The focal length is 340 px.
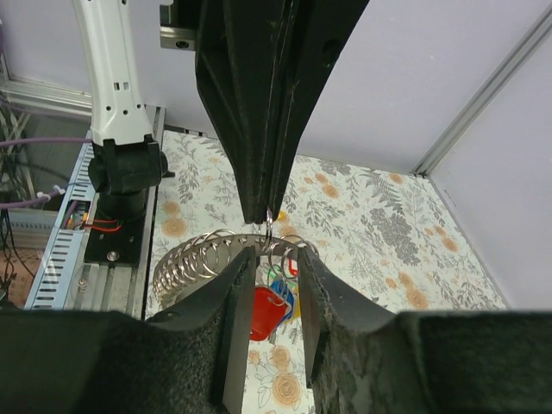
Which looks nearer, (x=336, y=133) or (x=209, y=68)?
(x=209, y=68)

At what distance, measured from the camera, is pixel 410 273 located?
65.7cm

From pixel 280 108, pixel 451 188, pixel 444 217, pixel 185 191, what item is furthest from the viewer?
pixel 451 188

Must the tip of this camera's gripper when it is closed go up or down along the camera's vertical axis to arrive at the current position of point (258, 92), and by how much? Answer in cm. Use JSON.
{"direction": "up", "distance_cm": 6.2}

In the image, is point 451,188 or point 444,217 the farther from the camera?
point 451,188

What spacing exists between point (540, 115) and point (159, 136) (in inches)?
31.09

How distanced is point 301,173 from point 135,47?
408mm

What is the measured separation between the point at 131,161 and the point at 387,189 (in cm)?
60.9

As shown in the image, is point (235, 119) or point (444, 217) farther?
point (444, 217)

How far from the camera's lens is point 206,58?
14.5 centimetres

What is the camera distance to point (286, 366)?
452 millimetres

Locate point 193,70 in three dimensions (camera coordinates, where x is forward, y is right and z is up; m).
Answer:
(0.680, -0.173, 0.285)

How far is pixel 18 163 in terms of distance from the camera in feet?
1.73

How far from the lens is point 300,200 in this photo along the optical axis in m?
0.69

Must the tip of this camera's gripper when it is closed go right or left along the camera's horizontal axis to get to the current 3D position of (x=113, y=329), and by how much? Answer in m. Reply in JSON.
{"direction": "left", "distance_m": 0.016}

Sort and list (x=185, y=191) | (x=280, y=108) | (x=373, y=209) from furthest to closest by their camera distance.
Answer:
(x=373, y=209) > (x=185, y=191) > (x=280, y=108)

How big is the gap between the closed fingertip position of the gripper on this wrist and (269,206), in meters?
0.02

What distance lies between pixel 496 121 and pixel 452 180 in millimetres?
177

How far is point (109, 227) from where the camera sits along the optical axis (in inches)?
19.18

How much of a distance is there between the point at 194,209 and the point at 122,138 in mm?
195

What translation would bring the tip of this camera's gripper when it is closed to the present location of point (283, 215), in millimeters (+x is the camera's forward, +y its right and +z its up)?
(493, 9, 10)

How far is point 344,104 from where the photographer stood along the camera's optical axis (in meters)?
0.80

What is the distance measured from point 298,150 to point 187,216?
1.354 ft

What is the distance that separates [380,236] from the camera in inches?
27.59

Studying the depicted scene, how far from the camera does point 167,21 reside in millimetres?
150

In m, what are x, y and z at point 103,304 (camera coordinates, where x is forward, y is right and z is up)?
(0.424, -0.223, -0.118)

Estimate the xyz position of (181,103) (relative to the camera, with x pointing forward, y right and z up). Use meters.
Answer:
(0.729, -0.211, 0.232)
